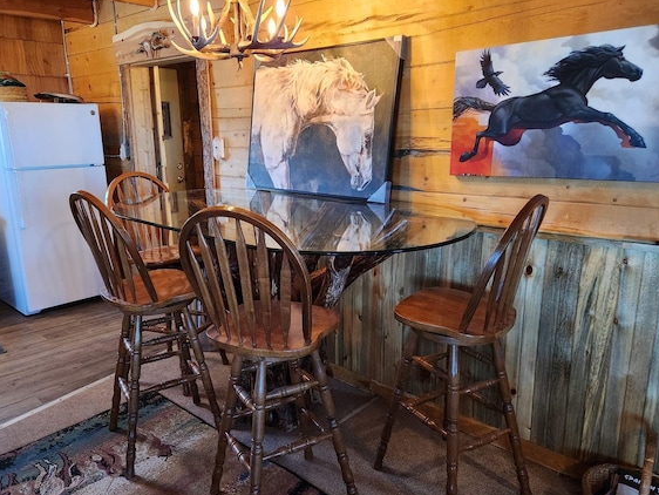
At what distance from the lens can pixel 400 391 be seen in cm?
185

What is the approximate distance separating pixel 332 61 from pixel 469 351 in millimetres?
1491

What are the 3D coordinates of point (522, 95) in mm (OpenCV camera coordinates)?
(713, -562, 1818)

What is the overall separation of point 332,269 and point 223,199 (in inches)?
34.8

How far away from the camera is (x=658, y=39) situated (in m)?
1.53

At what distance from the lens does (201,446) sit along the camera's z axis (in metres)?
2.08

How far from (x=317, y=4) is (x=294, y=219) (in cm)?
121

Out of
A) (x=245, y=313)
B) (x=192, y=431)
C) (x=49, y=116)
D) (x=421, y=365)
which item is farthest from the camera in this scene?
(x=49, y=116)

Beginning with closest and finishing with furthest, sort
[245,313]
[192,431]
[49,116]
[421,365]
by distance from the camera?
1. [245,313]
2. [421,365]
3. [192,431]
4. [49,116]

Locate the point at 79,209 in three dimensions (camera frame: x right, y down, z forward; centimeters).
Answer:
(-97, -15, 185)

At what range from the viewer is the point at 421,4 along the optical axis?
81.2 inches

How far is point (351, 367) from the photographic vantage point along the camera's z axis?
2633 millimetres

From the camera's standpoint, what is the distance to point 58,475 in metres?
1.88

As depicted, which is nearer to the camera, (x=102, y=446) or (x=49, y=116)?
(x=102, y=446)

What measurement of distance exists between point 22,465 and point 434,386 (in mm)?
1797

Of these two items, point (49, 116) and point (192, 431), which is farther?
point (49, 116)

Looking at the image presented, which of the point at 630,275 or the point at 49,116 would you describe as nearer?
the point at 630,275

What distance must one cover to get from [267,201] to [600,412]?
5.55ft

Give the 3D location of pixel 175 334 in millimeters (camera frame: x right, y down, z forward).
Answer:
(-669, 378, 2085)

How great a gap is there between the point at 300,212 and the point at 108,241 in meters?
0.79

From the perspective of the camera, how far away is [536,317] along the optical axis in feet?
6.36

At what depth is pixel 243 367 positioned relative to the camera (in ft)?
5.82

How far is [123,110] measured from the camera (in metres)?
3.83
